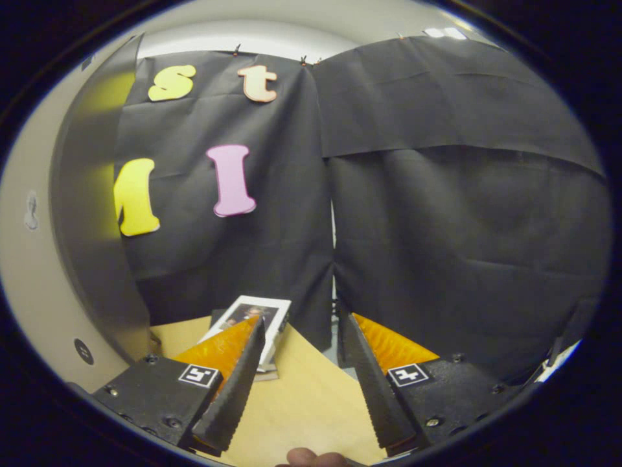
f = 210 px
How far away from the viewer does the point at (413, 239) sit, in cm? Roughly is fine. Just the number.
70

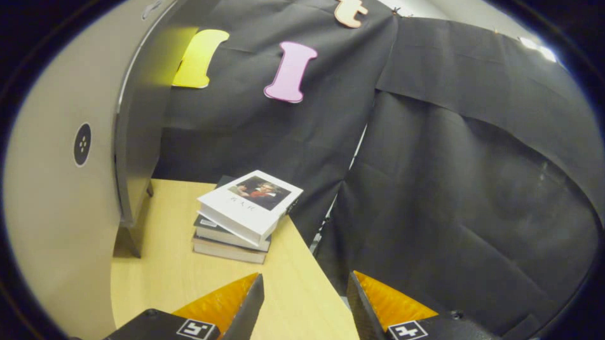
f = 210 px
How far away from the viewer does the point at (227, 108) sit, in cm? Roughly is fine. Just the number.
59

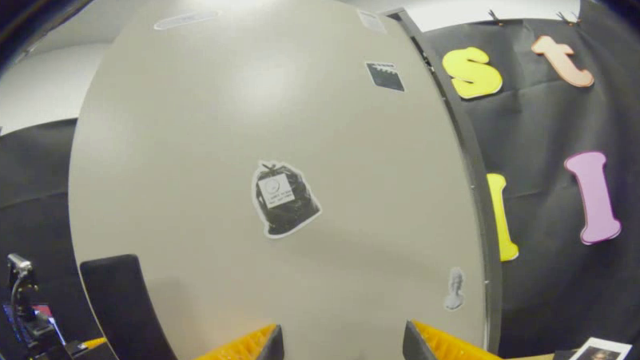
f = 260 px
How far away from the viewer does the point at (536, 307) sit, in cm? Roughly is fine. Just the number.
41

